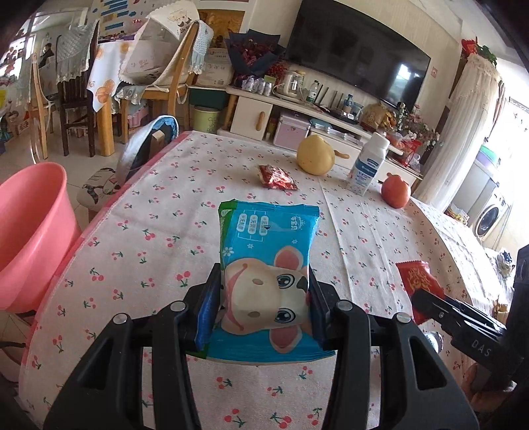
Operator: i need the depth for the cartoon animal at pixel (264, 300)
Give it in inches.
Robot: Approximately 3.6 inches.
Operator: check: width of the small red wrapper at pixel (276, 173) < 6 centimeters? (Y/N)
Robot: Y.
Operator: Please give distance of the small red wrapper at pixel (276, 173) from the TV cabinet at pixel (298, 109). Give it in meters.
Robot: It comes to 1.171 meters.
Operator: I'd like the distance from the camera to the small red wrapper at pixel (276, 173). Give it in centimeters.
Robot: It's roughly 31.1 centimeters from the lens.
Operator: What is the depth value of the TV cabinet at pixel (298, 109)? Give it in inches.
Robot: 49.1 inches or so.
